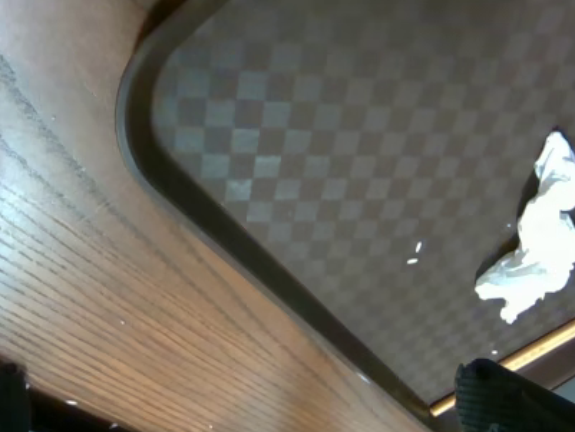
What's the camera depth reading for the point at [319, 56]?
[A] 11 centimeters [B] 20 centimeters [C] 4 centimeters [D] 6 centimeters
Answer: [B] 20 centimeters
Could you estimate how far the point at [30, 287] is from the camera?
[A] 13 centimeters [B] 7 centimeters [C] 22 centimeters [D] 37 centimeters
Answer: [C] 22 centimeters
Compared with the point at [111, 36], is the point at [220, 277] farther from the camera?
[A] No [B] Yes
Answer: [B] Yes
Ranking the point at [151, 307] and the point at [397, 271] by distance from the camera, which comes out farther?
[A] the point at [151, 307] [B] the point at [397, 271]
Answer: [B] the point at [397, 271]
